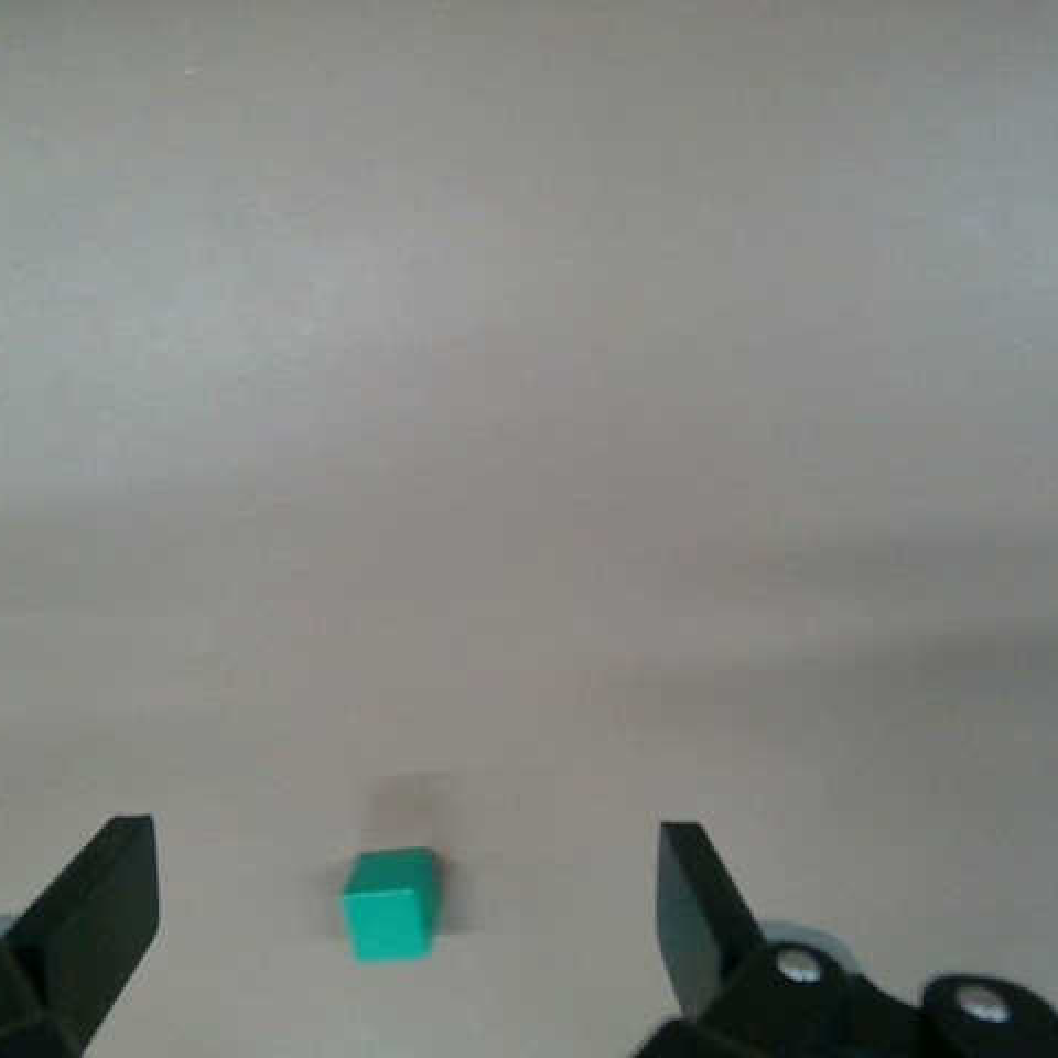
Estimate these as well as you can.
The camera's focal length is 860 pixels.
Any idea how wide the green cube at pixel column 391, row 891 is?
0.062 m.
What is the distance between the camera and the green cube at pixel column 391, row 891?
0.529 m.
